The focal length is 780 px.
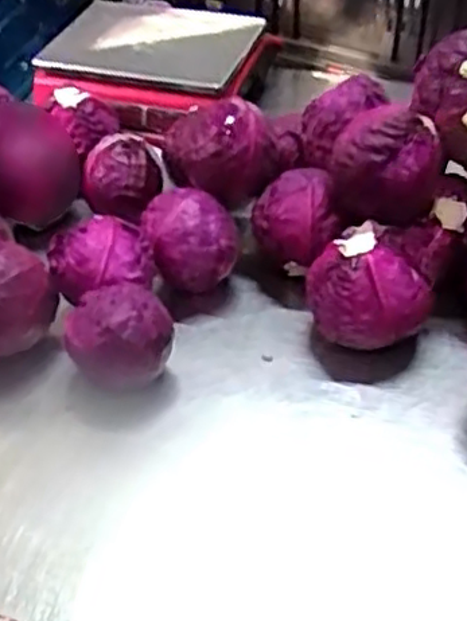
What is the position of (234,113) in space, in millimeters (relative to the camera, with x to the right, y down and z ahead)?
(3, -227, 968)

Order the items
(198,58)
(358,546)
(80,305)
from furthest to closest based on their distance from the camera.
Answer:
(198,58)
(80,305)
(358,546)

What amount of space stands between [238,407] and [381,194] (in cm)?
27.9

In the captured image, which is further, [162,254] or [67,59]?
[67,59]

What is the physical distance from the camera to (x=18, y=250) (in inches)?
34.94

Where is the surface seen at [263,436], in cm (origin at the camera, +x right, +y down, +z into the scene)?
(3.2, 13.6, 82.1)

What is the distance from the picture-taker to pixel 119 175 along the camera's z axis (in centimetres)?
107.4

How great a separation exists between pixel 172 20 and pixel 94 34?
0.404 feet

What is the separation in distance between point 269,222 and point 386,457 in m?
0.314

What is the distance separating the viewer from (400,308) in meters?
0.813

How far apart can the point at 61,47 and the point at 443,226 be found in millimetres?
667

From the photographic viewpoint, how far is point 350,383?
2.838 feet

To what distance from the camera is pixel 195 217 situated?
0.922m

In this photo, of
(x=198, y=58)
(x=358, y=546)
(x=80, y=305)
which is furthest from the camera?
(x=198, y=58)

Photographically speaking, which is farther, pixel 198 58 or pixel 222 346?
pixel 198 58

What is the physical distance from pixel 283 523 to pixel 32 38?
1.005 m

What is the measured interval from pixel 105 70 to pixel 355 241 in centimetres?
56.0

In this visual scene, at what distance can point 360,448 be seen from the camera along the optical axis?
80.5 cm

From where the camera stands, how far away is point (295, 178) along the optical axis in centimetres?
92.8

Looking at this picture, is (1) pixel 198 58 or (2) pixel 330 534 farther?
(1) pixel 198 58

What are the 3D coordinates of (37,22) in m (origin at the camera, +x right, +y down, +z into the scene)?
(-0.332, -0.479, 1.424)

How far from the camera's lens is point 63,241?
2.920 feet

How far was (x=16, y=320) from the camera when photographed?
0.825 m
